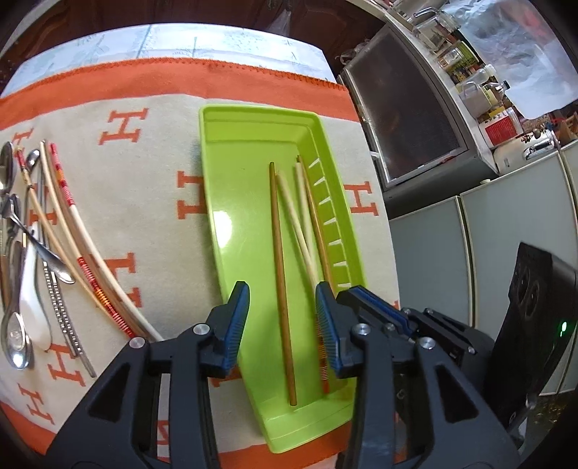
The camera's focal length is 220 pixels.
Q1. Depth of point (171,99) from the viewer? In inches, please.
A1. ~7.5 in

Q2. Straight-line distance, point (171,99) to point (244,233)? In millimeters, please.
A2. ~169 mm

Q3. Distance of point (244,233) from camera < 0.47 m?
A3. yes

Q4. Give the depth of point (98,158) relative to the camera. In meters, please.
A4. ~0.149 m

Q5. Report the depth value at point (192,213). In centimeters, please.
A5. ~17.9 cm

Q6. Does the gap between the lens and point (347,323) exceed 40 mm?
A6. yes

